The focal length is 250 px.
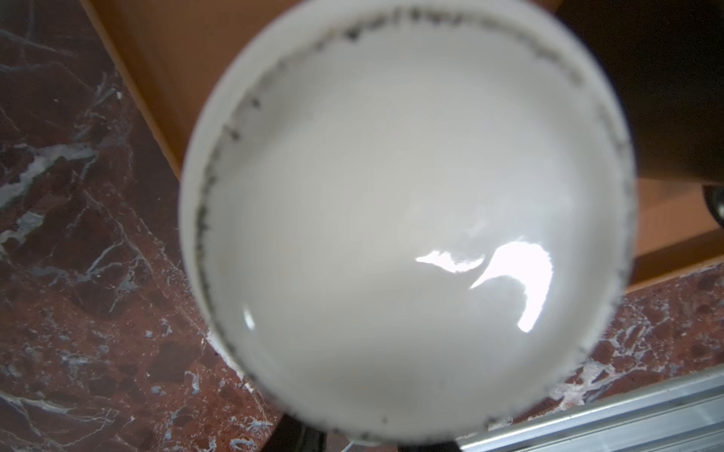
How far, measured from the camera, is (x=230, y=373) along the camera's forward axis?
0.15 metres

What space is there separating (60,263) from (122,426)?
0.351 feet

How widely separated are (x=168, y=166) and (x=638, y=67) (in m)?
0.17

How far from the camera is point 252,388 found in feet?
0.51

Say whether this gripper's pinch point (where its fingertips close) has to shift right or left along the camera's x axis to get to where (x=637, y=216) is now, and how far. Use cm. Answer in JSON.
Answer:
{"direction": "right", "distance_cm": 13.6}

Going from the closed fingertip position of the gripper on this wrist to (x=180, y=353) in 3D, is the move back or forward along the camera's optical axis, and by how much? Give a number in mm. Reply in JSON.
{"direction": "forward", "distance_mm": 55}

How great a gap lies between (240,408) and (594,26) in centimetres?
23.8

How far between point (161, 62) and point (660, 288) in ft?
0.88

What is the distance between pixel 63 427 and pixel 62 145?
172 millimetres

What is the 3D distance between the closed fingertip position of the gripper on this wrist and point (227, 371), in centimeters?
10.3

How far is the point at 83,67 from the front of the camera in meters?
0.11

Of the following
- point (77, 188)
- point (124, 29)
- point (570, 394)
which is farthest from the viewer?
point (570, 394)

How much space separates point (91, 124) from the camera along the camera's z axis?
11.6 cm

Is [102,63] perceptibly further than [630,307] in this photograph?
No

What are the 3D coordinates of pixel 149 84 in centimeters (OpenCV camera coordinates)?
(-8.7, -5.5, 10.5)

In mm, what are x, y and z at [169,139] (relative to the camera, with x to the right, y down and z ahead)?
(-80, -34, 107)

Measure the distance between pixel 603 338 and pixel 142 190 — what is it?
0.855ft

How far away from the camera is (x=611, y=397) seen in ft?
0.52

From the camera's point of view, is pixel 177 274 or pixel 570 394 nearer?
pixel 177 274

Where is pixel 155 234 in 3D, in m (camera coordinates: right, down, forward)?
(-0.105, 0.004, 0.130)

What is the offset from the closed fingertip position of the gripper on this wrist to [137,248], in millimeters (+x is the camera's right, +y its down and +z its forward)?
(-115, -39, 38)

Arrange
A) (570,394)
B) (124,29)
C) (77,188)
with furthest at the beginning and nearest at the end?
(570,394)
(77,188)
(124,29)

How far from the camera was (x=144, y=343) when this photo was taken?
0.15 metres

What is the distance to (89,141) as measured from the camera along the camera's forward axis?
11.8 cm

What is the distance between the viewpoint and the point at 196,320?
0.14 meters

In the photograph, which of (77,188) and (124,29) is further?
(77,188)

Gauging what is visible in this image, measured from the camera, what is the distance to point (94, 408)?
160 mm
